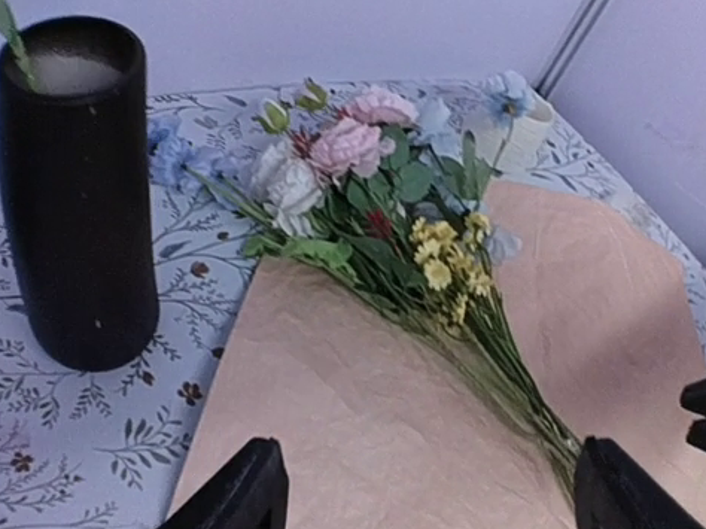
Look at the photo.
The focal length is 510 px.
**Question:** To shove the black vase toward the middle of the image, which side of it do you press on, left or right?
**Answer:** Left.

**Question:** If the camera image were accidentally flipped horizontally twice, which side of the gripper would the black vase be on, left or right?
**Answer:** Left.

**Question:** If you ran a tape measure from the lens to each object, which of the black vase or the green leaf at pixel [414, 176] would give the larger reading?
**Answer:** The green leaf.

